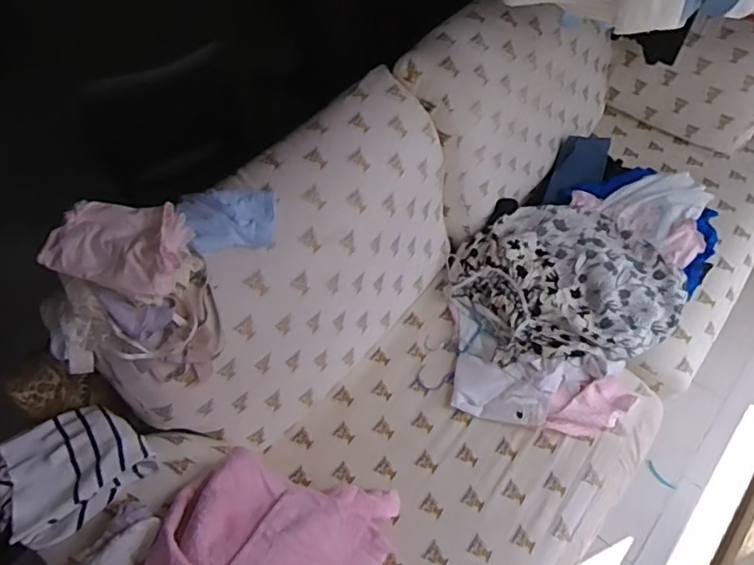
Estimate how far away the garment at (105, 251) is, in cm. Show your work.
Endpoints: (37, 255), (191, 255)
True size ~ 24.8 cm
Size in pixels = 191 - 37 = 154 px
Focal length ~ 550 px
Depth = focal length * true size / size in pixels = 550 * 24.8 / 154 = 88.6 cm
